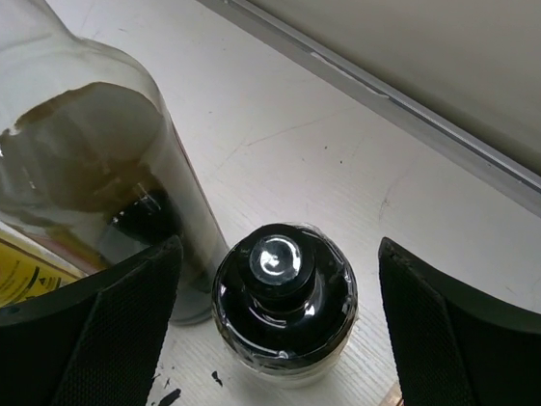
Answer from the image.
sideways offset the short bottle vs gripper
0.4 centimetres right, approximately.
